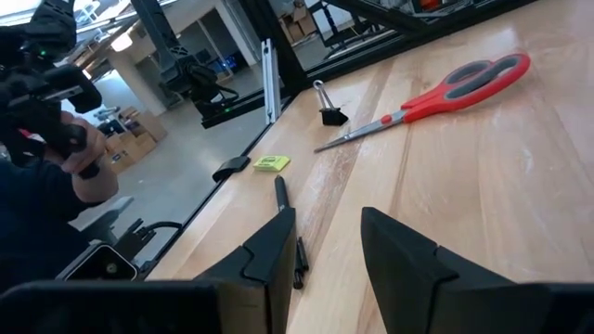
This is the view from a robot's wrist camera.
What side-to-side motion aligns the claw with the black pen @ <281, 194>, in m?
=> About 0.026 m left, I think.
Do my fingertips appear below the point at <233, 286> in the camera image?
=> No.
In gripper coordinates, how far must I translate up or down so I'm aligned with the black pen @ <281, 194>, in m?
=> It's 0.061 m down in the gripper's frame.
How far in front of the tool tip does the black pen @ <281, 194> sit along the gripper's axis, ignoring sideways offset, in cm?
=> The black pen @ <281, 194> is 14.8 cm ahead.
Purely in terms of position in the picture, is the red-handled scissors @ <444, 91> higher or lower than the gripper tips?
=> In the picture, the red-handled scissors @ <444, 91> appears higher than the gripper tips.
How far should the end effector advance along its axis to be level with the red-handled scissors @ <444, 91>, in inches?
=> I'd say 6.9 in.
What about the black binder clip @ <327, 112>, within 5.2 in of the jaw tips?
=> No
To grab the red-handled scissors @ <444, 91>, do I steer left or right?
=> That's right.
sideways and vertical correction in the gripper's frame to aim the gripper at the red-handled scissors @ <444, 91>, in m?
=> Move 0.119 m right and 0.027 m up.
